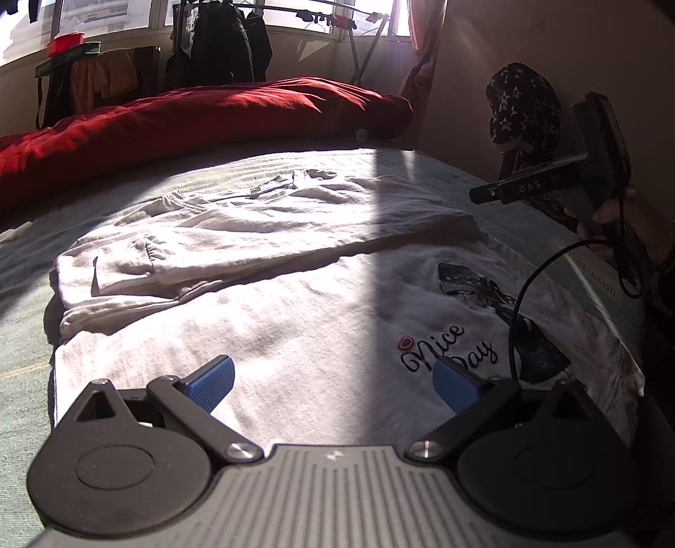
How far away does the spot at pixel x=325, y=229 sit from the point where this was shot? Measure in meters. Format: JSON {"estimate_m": 0.315}
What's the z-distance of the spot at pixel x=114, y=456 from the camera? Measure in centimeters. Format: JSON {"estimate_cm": 4.9}
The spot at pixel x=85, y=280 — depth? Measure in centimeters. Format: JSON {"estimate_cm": 20.6}
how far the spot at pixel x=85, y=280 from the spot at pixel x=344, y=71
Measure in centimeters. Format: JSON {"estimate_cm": 275.1}
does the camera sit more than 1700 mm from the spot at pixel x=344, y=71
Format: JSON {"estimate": true}
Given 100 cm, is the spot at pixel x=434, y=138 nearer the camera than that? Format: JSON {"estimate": false}
